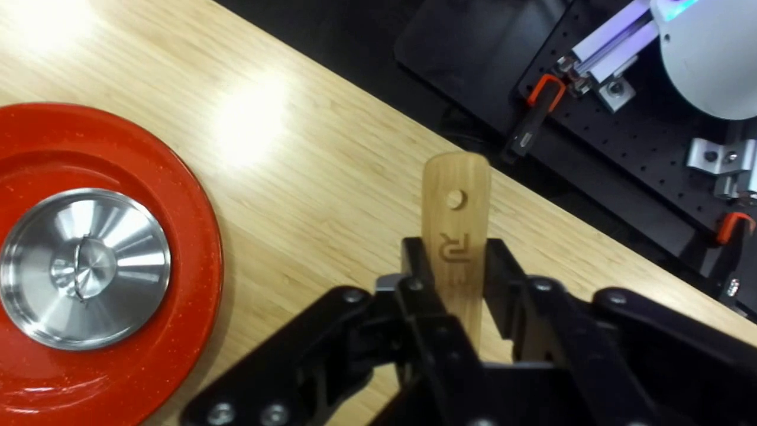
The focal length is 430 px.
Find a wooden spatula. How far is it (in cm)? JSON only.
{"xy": [456, 172], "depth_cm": 15.3}
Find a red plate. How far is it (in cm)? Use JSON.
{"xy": [72, 147], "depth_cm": 32.8}
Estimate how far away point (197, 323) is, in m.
0.319
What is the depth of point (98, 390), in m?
0.310
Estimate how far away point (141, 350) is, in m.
0.321
